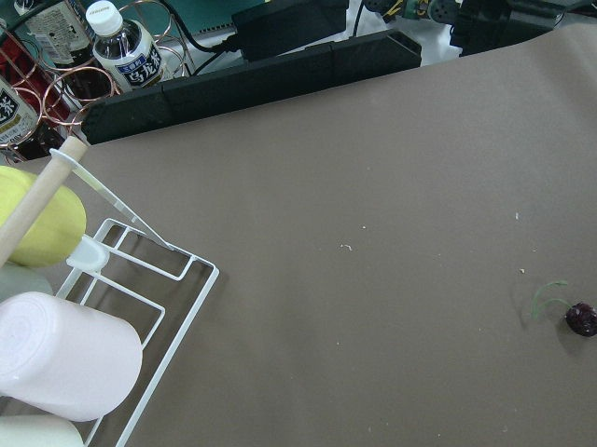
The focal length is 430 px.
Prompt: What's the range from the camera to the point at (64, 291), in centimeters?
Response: About 41.6 centimeters.

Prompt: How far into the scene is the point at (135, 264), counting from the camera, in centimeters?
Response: About 43.0 centimeters.

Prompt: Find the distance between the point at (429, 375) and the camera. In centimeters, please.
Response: About 36.7 centimeters.

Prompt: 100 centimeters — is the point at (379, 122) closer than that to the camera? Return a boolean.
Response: True

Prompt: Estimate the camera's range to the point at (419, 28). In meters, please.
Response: About 0.647 meters.

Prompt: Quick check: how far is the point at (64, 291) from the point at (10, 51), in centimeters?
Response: About 30.0 centimeters.

